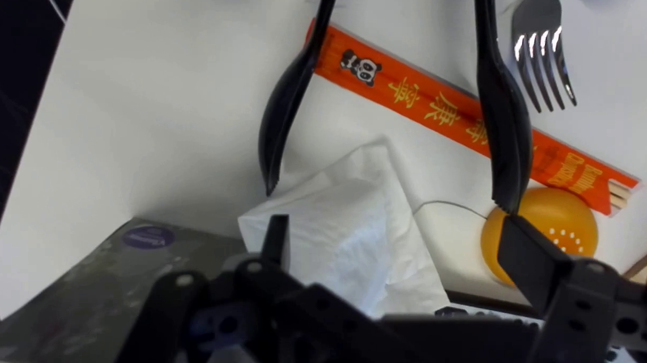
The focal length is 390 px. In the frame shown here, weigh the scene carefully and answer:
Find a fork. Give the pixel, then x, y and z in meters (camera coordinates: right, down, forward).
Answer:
(540, 40), at (0.126, -0.082, 0.228)

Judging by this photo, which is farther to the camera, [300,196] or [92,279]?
[300,196]

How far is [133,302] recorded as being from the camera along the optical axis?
7.25 inches

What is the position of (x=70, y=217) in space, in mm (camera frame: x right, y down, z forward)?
(-174, 25, 267)

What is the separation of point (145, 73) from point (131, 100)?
20 millimetres

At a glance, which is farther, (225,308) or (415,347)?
(225,308)

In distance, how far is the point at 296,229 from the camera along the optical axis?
0.205 metres

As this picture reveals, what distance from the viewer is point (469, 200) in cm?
26.1

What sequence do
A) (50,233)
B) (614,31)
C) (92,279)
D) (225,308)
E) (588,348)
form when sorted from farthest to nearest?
(50,233) → (614,31) → (92,279) → (225,308) → (588,348)

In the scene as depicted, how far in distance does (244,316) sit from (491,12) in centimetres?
19.6

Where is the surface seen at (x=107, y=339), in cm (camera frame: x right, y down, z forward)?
(-9.0, 6.6, 16.1)

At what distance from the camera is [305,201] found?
21.9cm

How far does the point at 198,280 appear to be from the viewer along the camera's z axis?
0.108 meters

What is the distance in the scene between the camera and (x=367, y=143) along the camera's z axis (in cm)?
25.0

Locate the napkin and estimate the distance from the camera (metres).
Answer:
[344, 232], 0.212 metres

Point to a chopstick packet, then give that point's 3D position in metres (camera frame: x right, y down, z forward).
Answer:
(402, 93), at (0.048, -0.053, 0.236)

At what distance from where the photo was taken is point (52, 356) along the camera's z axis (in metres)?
0.147

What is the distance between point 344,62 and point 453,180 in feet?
0.341

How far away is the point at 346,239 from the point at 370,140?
71 mm

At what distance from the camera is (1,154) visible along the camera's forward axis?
947mm
